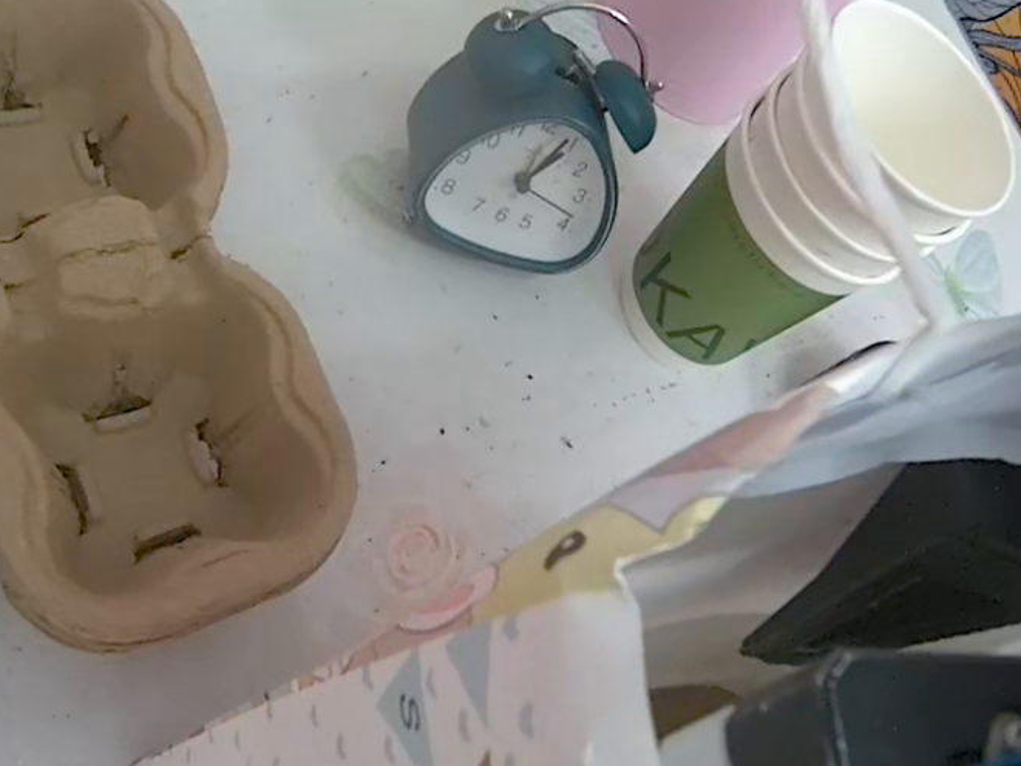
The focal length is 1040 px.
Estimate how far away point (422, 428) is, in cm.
41.2
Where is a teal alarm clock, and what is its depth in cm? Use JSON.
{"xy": [513, 183], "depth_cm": 41.7}
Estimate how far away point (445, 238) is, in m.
0.433
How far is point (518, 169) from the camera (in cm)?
41.2
